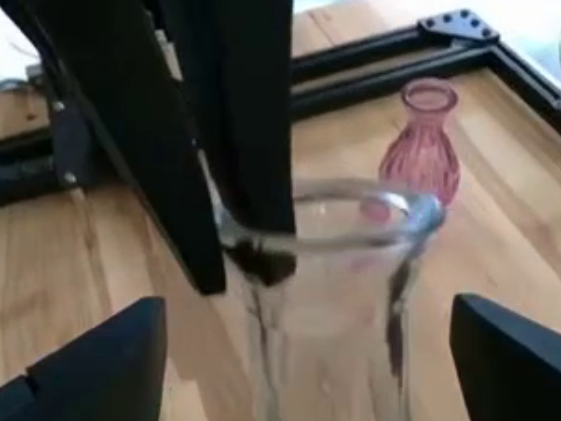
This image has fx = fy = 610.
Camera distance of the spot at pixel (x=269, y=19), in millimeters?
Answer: From the viewpoint of this photo, the spot at pixel (x=269, y=19) is 78 millimeters away.
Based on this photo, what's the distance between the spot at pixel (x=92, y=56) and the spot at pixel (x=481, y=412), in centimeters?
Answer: Measured in 3D, the distance from the spot at pixel (x=92, y=56) to the spot at pixel (x=481, y=412) is 7.7 centimeters.
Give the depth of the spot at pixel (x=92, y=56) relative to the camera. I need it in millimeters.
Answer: The spot at pixel (x=92, y=56) is at a depth of 71 millimeters.
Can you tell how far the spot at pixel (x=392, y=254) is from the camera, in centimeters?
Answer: From the lens, the spot at pixel (x=392, y=254) is about 9.2 centimeters away.
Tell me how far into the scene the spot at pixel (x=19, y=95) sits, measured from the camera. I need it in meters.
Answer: The spot at pixel (x=19, y=95) appears at a camera distance of 0.631 meters.
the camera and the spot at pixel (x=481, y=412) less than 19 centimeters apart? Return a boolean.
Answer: true
